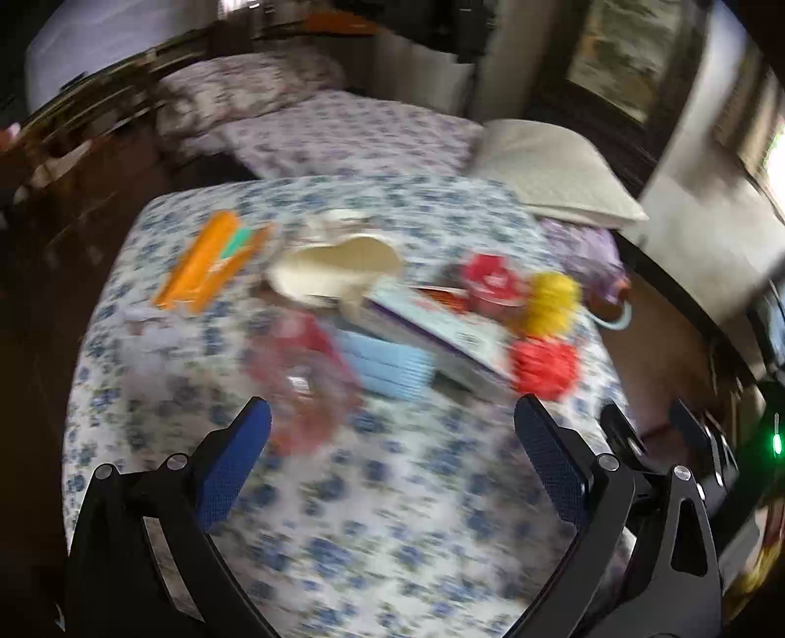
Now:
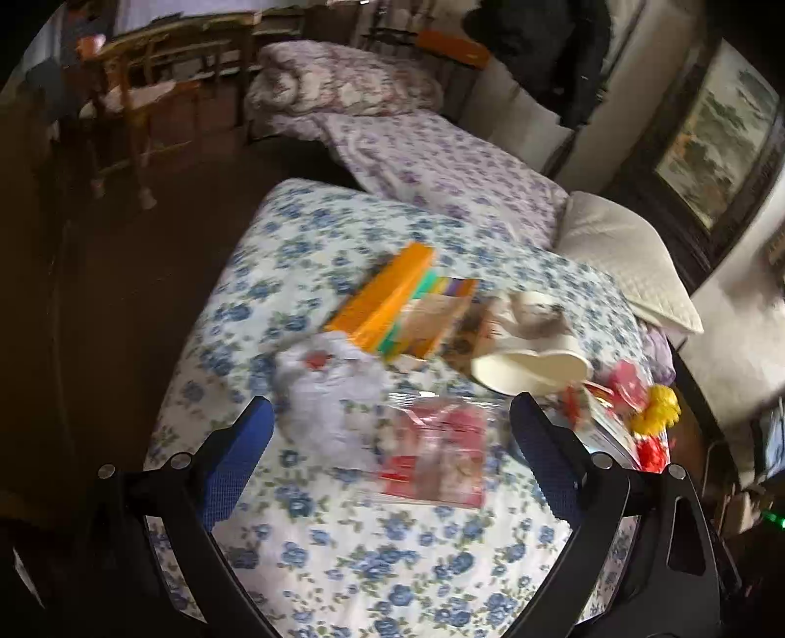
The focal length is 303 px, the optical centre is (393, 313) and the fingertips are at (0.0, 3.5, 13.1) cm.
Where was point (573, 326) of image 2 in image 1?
[421, 236]
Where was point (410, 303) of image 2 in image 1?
[220, 262]
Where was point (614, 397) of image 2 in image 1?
[470, 297]
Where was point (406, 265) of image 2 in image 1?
[206, 232]
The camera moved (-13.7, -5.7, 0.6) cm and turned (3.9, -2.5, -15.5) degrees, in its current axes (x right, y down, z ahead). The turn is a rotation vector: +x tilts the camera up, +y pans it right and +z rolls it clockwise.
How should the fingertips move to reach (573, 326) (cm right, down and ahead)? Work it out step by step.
In image 1: (421, 236)
Lens distortion: too large to triangulate
Estimated depth ≈ 28.6 cm
Right of the camera ≈ 19.6 cm
Down from the camera ≈ 1.4 cm
Offset = (right, down, depth) - fingertips = (19.6, 1.4, 28.6) - (0.0, 3.5, 13.1) = (19.6, -2.1, 15.5) cm
Between the fingers? no
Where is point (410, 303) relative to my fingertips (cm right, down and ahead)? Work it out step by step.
In image 1: (220, 262)
Lens distortion: too large to triangulate
Estimated depth ≈ 22.9 cm
Right of the camera = (x - centre x) × depth / focal length = (410 - 393) × 22.9 / 303 = 1.3 cm
Down from the camera = (y - centre y) × depth / focal length = (303 - 313) × 22.9 / 303 = -0.8 cm
Offset = (right, down, depth) - fingertips = (1.3, -0.8, 22.9) - (0.0, 3.5, 13.1) = (1.3, -4.3, 9.8) cm
Between the fingers? no
